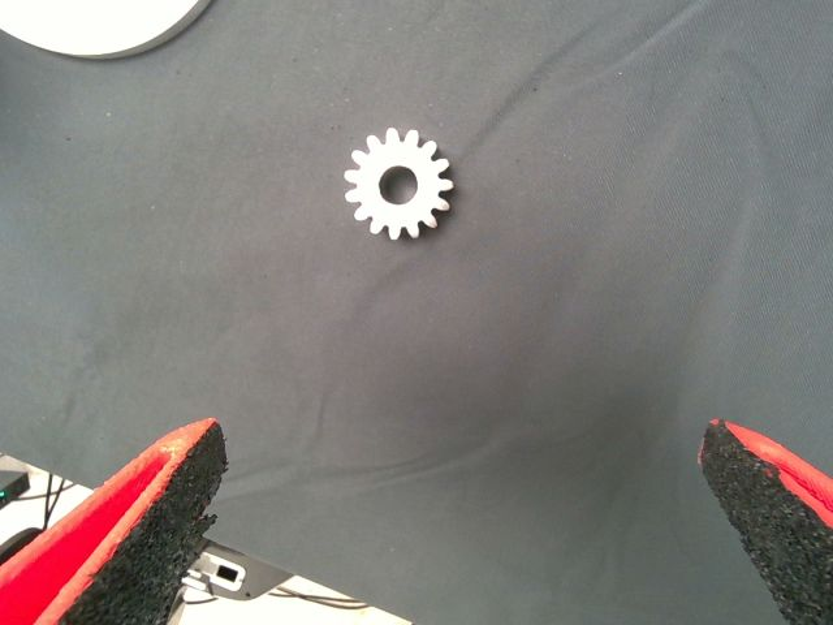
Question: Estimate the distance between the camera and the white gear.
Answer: 0.189 m

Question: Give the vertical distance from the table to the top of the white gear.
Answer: 0.024 m

